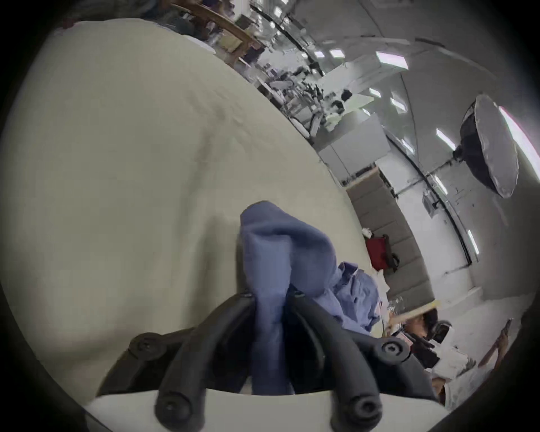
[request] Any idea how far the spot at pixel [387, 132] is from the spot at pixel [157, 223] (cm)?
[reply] 875.4 centimetres.
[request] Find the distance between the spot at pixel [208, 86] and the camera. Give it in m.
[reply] 0.243 metres.
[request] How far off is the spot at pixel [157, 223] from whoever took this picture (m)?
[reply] 0.090 metres.
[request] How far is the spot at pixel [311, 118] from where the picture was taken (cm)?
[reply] 263.3 centimetres.
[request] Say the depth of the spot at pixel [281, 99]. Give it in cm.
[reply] 292.3 centimetres.
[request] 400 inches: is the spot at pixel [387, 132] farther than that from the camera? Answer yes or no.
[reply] No.
